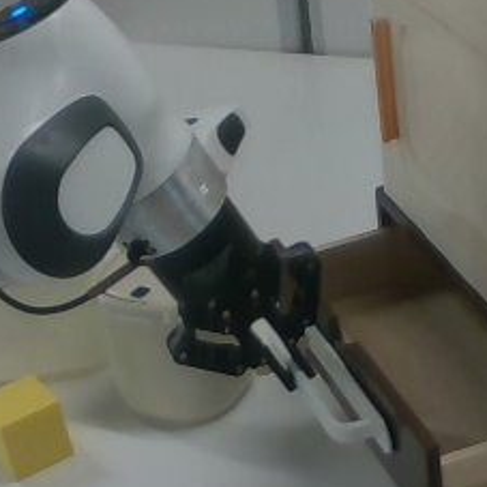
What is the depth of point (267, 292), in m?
0.939
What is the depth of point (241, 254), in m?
0.893
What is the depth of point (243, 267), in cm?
89.6
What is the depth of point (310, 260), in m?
0.935
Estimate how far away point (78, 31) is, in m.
0.774
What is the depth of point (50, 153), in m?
0.742
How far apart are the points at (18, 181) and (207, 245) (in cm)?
17.3
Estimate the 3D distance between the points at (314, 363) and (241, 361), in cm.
6.2
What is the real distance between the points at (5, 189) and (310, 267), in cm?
27.2
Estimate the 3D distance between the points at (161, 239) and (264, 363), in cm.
15.9
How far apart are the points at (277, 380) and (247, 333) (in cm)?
6.1
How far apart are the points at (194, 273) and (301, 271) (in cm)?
9.6
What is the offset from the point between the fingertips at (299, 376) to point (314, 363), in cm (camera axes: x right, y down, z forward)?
1.1, -1.0, -1.2
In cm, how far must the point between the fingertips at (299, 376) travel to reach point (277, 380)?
2.2
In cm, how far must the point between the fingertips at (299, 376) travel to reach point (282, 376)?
2.4
